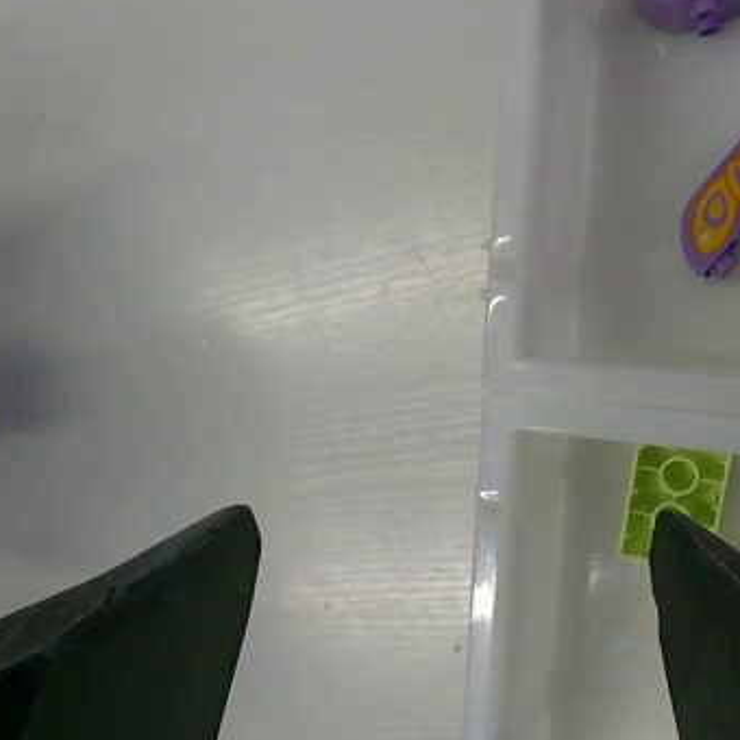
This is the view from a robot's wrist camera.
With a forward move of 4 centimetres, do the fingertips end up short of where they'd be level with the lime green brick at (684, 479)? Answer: Yep
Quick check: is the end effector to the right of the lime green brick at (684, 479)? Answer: Nope
